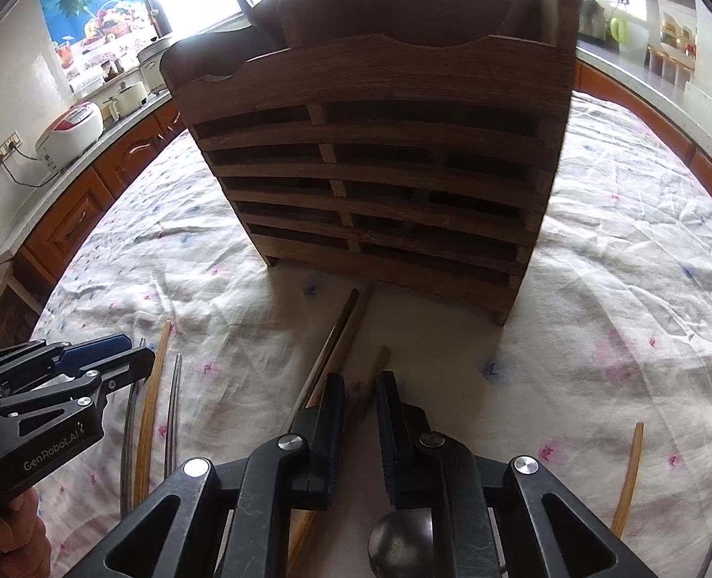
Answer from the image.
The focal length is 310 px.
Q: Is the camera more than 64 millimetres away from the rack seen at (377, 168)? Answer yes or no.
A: yes
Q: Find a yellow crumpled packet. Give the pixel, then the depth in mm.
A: yellow crumpled packet not visible
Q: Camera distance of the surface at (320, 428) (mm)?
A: 84
